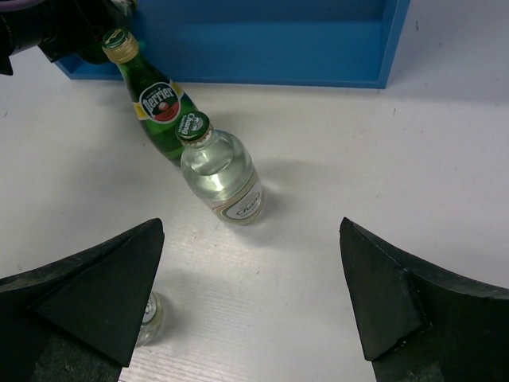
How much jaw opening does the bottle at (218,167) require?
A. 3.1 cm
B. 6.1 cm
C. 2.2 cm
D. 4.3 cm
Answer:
B
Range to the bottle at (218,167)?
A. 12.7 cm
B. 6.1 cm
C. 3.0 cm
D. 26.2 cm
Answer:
D
